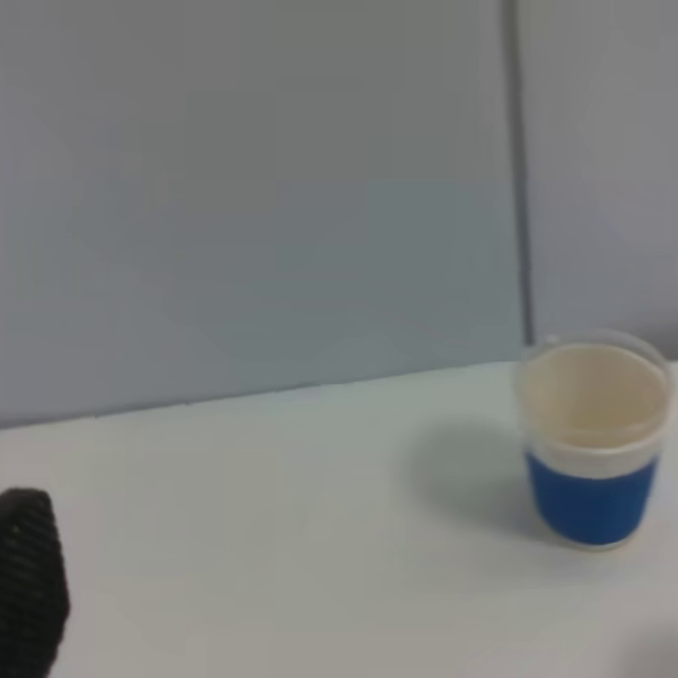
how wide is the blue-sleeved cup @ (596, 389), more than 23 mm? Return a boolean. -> true
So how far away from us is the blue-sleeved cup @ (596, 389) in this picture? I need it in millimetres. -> approximately 387 mm
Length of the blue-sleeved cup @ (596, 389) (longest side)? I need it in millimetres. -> approximately 94 mm
